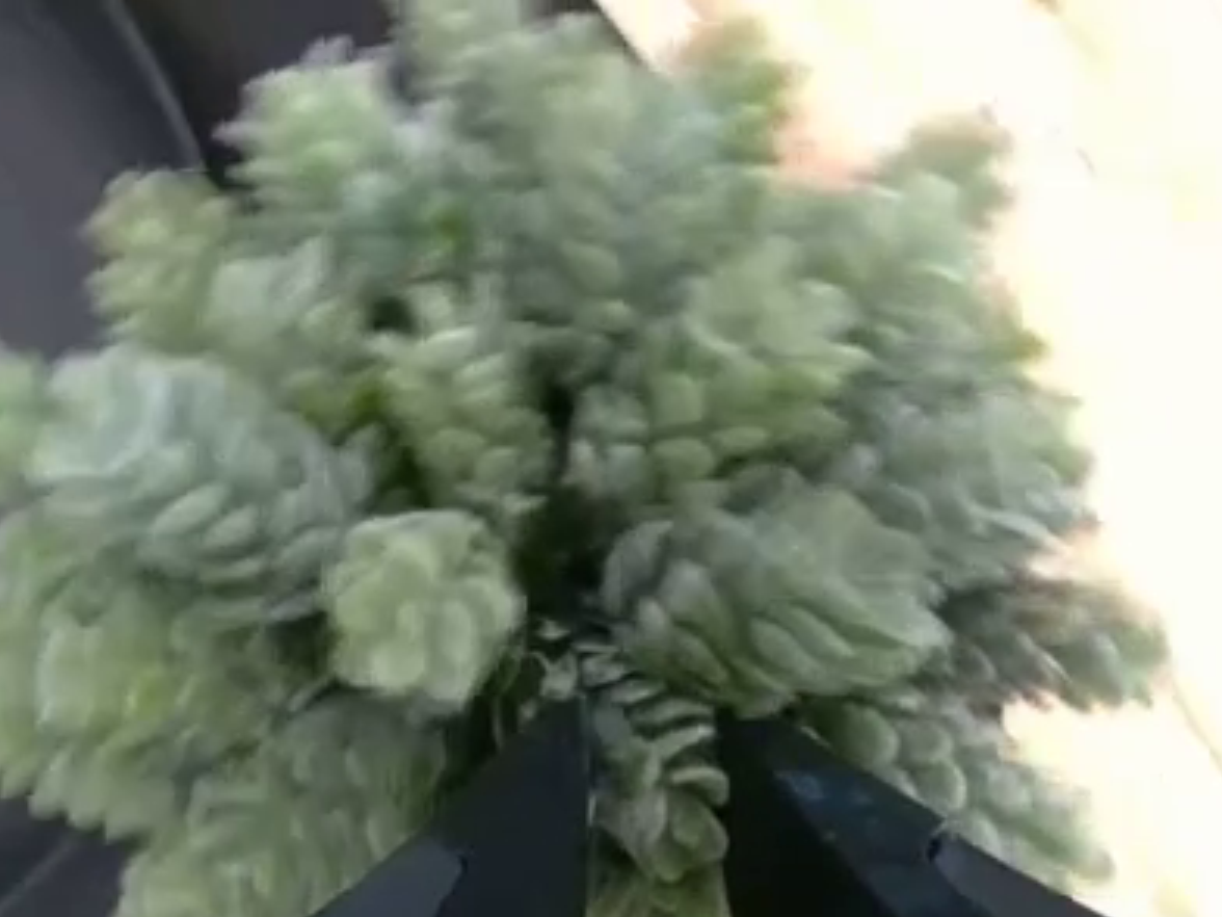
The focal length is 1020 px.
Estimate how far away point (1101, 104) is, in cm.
23.2
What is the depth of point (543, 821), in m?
0.077
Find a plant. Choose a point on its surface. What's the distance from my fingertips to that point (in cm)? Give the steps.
Where the fingertips would meet: at (663, 740), depth ≈ 10.9 cm
Plant: at (556, 413), depth ≈ 10.4 cm
Forward = object depth − fingertip depth = 10.4 − 10.9 = -0.5 cm
Right of the fingertips ≈ -1.1 cm
Down from the fingertips ≈ -3.4 cm
Distance = √(forward² + right² + down²) = √((-0.5)² + (-1.1)² + (-3.4)²) = 3.6 cm
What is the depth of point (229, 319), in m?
0.110
